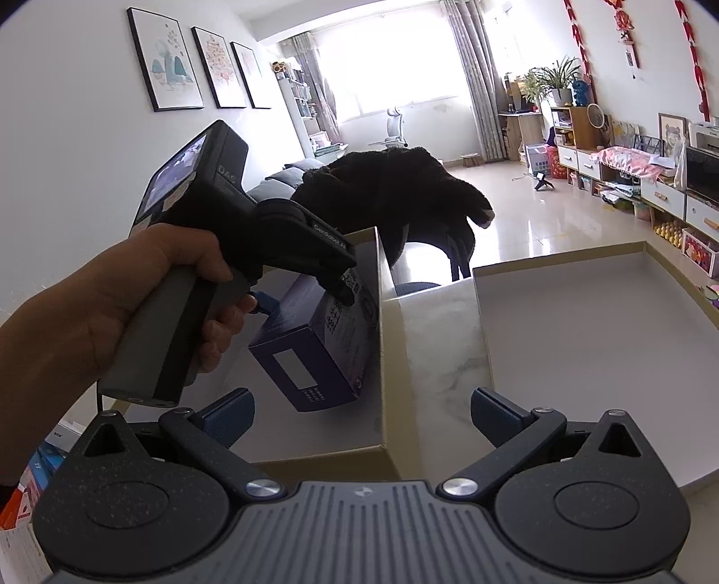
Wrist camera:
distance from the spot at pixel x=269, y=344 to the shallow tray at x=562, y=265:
13 in
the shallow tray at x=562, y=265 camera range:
13 in
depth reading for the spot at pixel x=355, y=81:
146 in
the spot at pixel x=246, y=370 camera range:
16 in
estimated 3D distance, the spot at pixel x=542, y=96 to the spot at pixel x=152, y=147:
144 in
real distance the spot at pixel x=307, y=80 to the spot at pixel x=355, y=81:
26 in
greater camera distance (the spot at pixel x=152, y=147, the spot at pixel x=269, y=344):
the spot at pixel x=152, y=147
